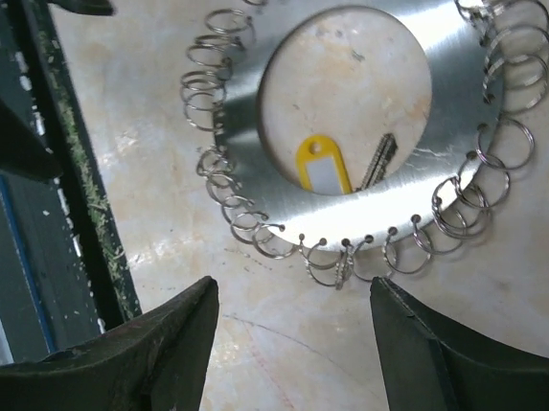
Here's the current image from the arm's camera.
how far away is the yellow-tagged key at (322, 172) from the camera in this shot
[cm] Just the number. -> 18.5
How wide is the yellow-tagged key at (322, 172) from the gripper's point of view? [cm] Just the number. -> 2.3
